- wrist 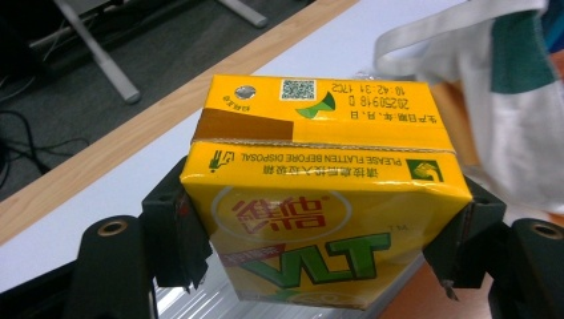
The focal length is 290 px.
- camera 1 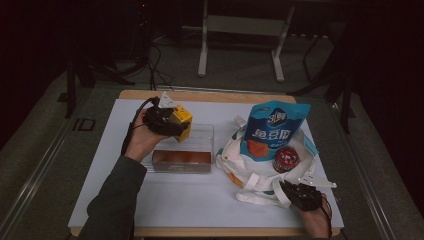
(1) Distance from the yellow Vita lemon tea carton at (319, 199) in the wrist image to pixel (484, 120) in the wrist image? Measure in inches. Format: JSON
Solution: {"estimate_in": 7.9}
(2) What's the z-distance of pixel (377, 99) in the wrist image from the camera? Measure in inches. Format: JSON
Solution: {"estimate_in": 3.2}
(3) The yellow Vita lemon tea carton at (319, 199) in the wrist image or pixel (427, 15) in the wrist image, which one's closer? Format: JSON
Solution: {"estimate": "yellow Vita lemon tea carton at (319, 199) in the wrist image"}
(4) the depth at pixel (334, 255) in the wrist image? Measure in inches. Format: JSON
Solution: {"estimate_in": 3.5}
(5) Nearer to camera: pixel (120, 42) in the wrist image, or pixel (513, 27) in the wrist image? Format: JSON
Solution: {"estimate": "pixel (513, 27) in the wrist image"}
